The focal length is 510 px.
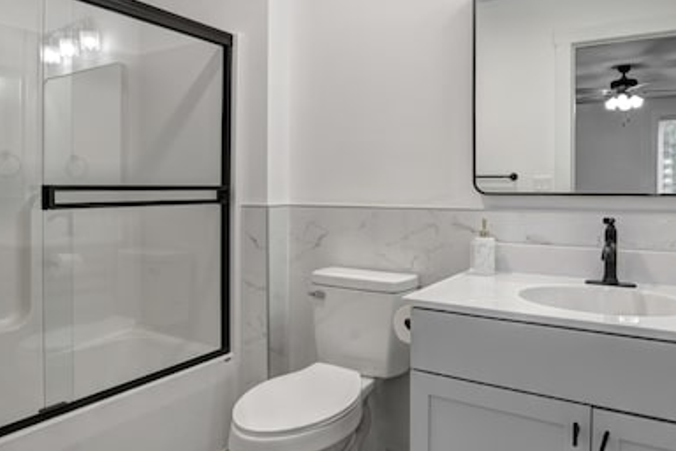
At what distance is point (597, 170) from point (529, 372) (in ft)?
2.45

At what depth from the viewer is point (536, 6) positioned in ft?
5.43

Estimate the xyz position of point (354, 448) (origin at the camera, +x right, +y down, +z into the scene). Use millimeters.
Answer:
(68, 778, 1846)

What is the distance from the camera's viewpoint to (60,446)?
5.89 ft

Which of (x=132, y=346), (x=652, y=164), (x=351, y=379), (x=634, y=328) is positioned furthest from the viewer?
(x=132, y=346)

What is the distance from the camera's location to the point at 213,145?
7.62 ft

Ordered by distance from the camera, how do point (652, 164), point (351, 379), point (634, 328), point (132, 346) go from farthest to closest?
point (132, 346)
point (351, 379)
point (652, 164)
point (634, 328)

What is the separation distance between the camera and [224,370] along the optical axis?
2341mm

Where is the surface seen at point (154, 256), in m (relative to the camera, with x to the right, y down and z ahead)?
(-0.78, 0.13, 2.30)

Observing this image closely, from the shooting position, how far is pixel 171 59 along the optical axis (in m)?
2.22

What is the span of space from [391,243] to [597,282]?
2.60 feet

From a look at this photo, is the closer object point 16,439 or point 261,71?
point 16,439

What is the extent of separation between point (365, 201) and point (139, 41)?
112cm

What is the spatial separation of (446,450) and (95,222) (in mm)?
1536

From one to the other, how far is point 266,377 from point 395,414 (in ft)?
1.99

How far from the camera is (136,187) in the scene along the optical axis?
2080 millimetres

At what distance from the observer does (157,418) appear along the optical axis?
2.09 metres

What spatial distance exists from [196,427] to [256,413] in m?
0.72

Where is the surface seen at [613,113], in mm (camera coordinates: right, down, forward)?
(893, -362, 1546)

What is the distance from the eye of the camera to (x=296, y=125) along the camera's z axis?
7.59ft

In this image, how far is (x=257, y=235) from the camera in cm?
229

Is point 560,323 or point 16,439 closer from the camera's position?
point 560,323
